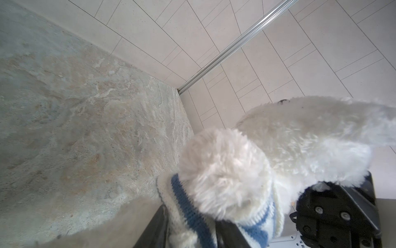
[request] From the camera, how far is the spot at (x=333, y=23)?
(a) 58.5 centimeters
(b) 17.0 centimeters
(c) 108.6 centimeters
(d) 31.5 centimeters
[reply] (a) 58.5 centimeters
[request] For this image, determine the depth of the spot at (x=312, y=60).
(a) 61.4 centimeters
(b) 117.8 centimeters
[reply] (a) 61.4 centimeters
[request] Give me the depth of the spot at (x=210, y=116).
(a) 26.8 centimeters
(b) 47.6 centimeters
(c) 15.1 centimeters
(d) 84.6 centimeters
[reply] (d) 84.6 centimeters
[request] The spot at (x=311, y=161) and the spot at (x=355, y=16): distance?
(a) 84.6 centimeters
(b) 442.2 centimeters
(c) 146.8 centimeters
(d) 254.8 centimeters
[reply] (a) 84.6 centimeters
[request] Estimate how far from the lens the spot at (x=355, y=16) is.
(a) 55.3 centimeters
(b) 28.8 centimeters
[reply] (a) 55.3 centimeters
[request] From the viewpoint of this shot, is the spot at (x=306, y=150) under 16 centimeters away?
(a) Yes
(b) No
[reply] (a) Yes
